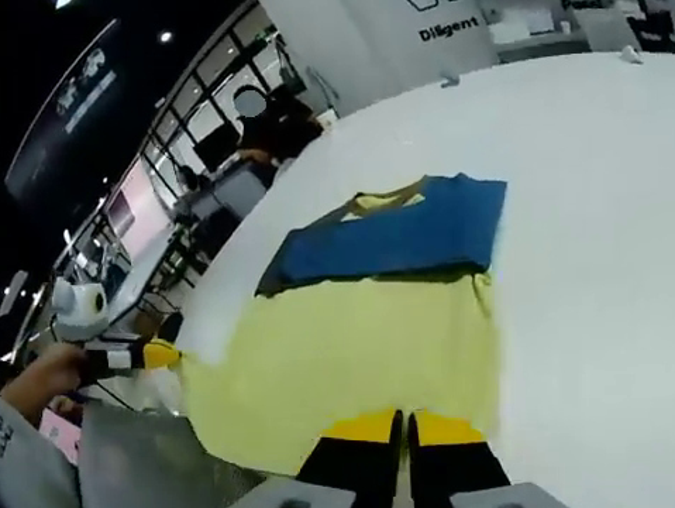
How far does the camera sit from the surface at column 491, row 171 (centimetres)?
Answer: 35.6
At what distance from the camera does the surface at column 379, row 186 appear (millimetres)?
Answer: 496
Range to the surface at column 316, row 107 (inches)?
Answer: 95.4
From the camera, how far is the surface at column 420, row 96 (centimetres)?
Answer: 88.0
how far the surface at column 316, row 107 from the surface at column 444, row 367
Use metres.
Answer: 2.629
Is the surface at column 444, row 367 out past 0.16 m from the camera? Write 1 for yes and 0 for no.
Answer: 1
